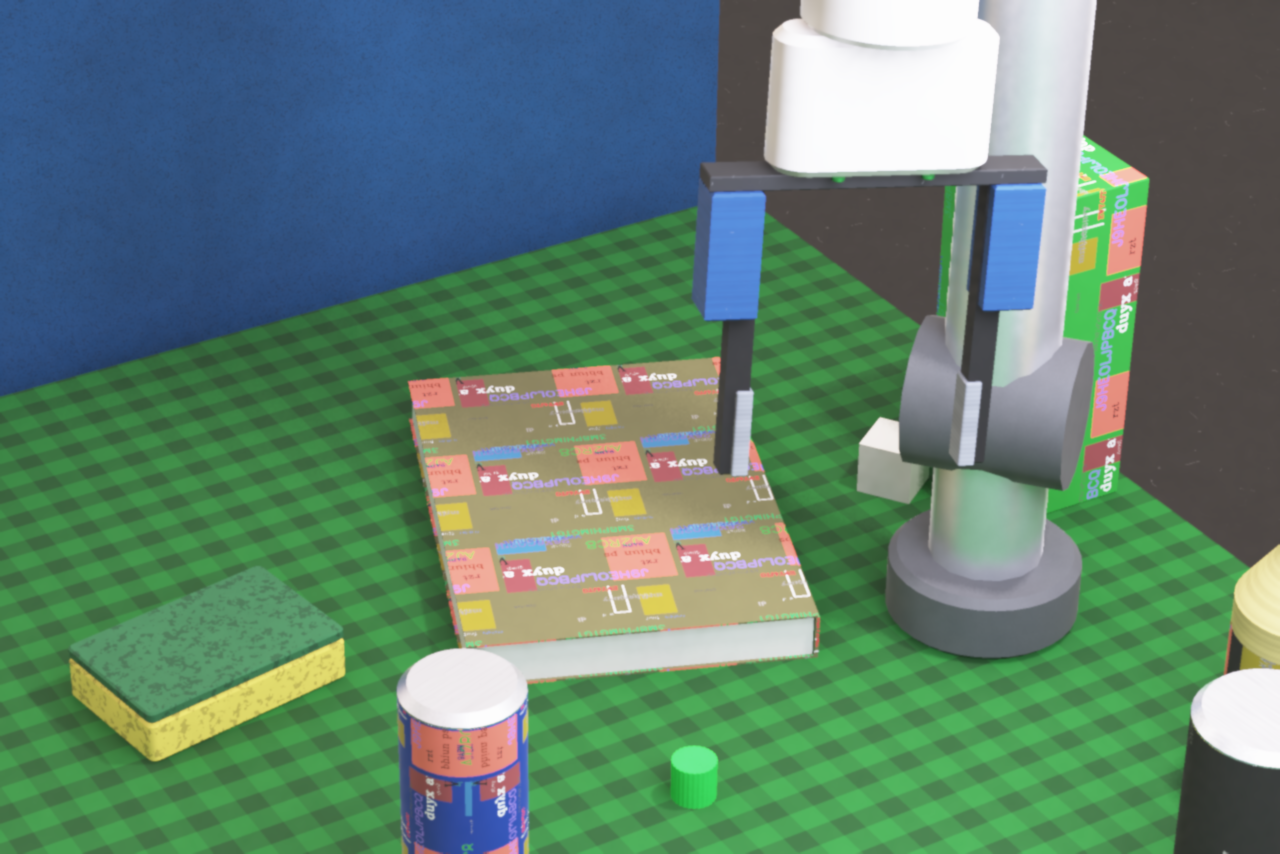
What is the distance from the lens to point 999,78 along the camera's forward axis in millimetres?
1452

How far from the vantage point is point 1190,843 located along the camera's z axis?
4.466ft

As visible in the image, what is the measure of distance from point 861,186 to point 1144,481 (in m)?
1.771

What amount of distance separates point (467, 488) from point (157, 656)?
0.678 feet

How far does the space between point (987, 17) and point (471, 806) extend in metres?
0.416

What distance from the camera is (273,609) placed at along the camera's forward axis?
5.119ft

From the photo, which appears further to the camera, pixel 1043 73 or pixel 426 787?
pixel 1043 73

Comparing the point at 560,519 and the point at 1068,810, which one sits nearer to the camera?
the point at 1068,810

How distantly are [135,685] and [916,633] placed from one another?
1.227 feet

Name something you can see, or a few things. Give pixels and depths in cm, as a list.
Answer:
- block (887,465): 169.3 cm
- sponge (206,662): 152.3 cm

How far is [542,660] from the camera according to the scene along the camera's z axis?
1.557 metres

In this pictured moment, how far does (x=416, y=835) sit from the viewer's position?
135.1cm

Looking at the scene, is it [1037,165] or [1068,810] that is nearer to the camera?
[1037,165]

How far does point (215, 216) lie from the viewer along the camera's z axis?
1859 millimetres

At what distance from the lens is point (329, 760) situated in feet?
4.945

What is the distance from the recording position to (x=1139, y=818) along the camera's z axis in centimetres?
147.8

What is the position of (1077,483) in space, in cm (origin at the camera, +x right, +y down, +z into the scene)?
(22.5, 2.9, 169.3)

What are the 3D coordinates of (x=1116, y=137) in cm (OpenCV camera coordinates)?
(50.9, -30.9, 351.3)
